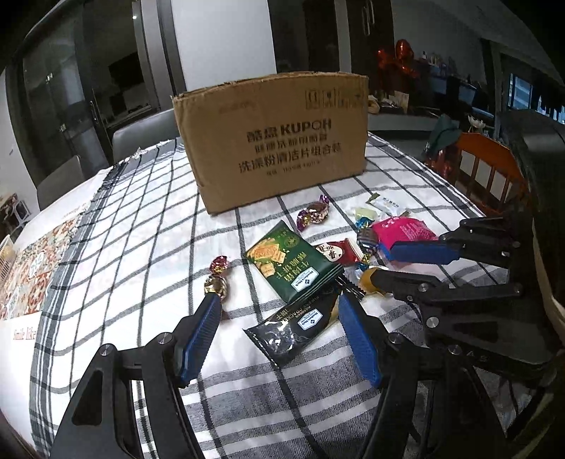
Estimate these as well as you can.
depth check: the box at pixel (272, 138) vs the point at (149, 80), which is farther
point at (149, 80)
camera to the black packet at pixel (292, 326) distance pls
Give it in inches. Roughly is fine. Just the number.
6
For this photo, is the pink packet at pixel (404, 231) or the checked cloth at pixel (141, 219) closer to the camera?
pink packet
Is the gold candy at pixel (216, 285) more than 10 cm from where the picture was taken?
yes
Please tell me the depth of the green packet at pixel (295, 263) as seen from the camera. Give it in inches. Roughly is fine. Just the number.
7
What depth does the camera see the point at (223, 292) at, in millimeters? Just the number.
178
